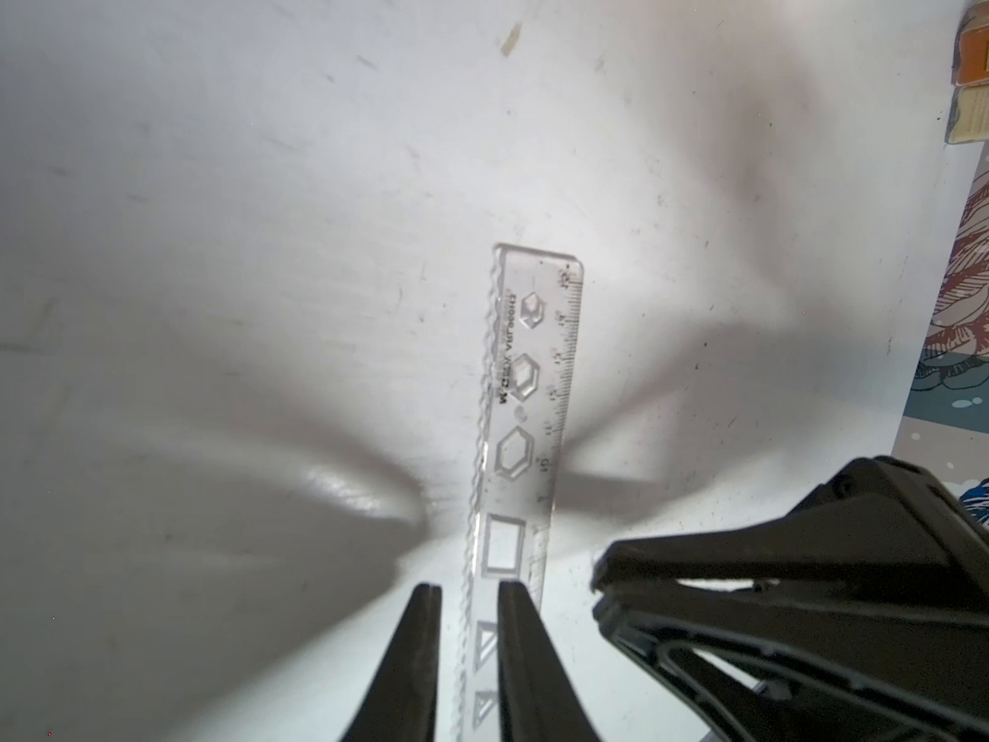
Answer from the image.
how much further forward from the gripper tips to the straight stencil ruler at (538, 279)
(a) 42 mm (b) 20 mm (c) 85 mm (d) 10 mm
(a)
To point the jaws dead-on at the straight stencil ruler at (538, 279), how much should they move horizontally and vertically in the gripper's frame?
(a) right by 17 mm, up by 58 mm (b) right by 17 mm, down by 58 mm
(a)
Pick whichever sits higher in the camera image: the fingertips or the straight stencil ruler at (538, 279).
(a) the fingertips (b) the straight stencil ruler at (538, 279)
(b)
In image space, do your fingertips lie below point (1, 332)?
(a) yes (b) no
(a)
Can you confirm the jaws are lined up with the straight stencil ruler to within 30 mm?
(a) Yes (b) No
(b)
